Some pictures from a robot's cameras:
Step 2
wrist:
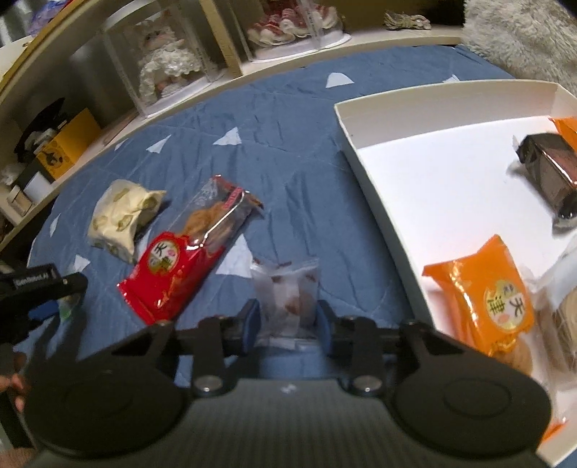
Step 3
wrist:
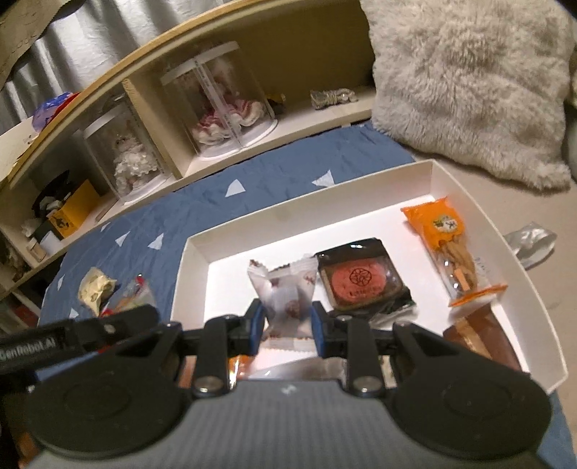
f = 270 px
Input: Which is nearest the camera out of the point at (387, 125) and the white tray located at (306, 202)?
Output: white tray located at (306, 202)
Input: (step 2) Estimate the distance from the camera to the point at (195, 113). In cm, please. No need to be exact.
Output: 33
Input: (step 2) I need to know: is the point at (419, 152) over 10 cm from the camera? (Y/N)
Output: Y
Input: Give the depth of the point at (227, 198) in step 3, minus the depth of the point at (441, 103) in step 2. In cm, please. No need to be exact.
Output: 24
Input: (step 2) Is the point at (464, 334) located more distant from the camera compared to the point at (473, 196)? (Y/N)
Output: N
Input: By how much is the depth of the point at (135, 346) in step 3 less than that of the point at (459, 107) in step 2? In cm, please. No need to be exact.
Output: 12
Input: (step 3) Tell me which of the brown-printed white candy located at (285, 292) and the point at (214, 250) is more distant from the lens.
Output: point at (214, 250)
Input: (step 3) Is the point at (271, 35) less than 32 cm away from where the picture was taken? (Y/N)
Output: N
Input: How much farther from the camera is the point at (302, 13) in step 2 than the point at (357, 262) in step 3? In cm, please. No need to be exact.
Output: 8
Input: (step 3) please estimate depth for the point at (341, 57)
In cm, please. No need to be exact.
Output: 60
